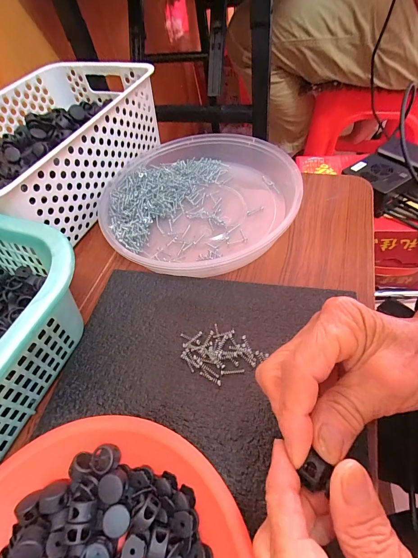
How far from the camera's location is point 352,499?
132mm

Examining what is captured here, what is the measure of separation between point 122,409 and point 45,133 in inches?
12.47

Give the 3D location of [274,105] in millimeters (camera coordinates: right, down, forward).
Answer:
(165, -437, 749)

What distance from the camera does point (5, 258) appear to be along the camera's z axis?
0.290 m

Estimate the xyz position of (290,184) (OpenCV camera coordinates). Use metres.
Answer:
(0.098, -0.115, 0.360)

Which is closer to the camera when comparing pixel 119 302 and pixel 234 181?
pixel 119 302

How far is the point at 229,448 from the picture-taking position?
215mm

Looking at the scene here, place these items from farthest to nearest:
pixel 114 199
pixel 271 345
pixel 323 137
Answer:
pixel 323 137 → pixel 114 199 → pixel 271 345

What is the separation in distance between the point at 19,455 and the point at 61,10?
674 millimetres

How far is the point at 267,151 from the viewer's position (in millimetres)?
390

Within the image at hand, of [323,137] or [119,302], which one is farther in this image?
[323,137]

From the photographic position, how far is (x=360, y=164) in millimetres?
447

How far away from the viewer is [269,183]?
38.8 centimetres

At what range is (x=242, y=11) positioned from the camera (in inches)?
21.37

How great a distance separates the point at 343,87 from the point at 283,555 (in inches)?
31.74

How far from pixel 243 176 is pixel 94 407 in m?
0.331

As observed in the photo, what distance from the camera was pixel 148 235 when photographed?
14.13 inches

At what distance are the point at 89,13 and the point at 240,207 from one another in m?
0.680

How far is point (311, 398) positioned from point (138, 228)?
0.910 feet

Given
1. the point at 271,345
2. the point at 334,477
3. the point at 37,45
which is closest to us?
the point at 334,477

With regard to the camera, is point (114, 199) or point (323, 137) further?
point (323, 137)

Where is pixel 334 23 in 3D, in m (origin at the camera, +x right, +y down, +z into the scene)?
(0.239, -0.484, 0.564)

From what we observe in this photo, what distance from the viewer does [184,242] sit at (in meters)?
0.347
